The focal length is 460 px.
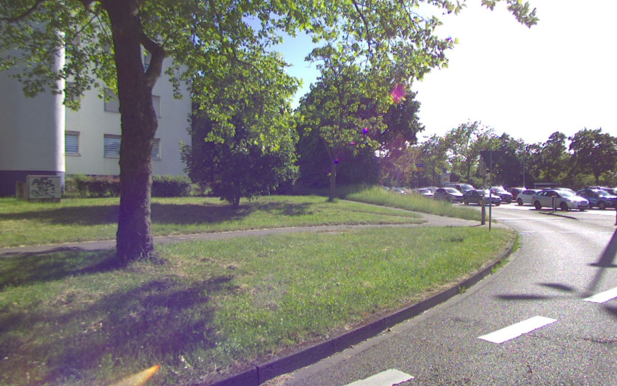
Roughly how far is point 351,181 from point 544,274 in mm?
31906

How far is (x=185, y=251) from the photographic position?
32.5 feet

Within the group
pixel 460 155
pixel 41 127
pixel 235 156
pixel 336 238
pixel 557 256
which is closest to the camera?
pixel 557 256

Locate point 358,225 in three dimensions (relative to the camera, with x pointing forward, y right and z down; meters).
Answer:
(17.53, 1.88, 1.18)

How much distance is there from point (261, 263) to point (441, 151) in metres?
68.7

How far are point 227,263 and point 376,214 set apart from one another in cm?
1445

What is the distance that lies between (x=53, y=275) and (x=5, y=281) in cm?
62

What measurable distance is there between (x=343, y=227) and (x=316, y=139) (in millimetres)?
24149

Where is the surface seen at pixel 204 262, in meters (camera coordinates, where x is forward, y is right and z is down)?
(8.21, -1.84, 1.19)

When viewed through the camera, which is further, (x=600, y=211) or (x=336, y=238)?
(x=600, y=211)

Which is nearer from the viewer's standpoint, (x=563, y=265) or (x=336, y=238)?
(x=563, y=265)

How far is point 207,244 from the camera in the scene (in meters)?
10.8

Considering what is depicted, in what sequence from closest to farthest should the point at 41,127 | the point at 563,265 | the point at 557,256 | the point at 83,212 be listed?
the point at 563,265
the point at 557,256
the point at 83,212
the point at 41,127

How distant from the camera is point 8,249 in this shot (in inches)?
404

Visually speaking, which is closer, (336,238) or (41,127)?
(336,238)

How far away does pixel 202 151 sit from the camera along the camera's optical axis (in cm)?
2013

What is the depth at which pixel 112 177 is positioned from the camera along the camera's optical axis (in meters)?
28.8

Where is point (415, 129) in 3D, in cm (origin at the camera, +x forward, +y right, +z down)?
(4398, 1008, -576)

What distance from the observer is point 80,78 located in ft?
48.5

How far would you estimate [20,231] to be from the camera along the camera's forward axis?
11940mm

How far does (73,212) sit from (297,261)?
405 inches

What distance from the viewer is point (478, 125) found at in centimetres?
7032

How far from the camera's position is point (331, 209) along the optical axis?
2231 cm
